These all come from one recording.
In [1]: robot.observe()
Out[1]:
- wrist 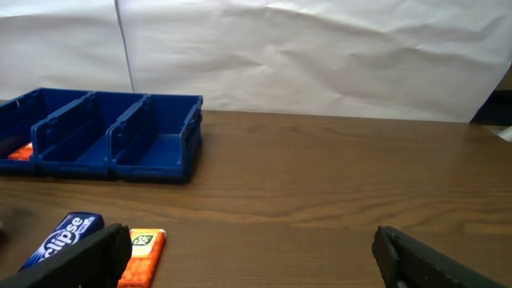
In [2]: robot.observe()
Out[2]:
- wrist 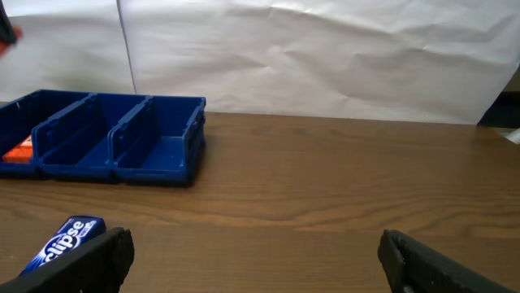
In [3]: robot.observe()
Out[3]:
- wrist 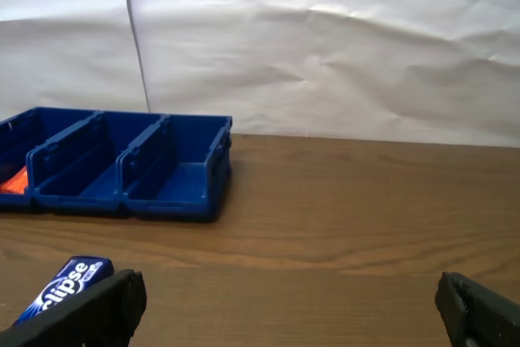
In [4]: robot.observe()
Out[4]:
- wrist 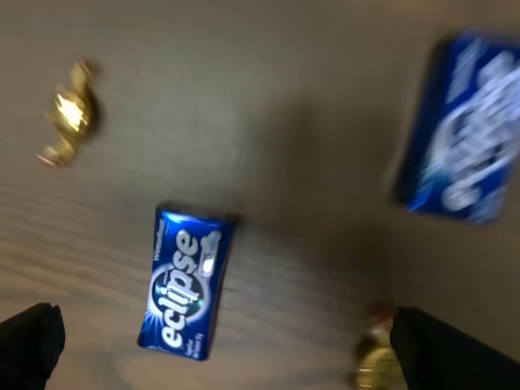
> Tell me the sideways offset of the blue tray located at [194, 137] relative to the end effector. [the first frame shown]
Left by 11.3 centimetres
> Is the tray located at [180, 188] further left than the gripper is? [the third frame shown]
Yes
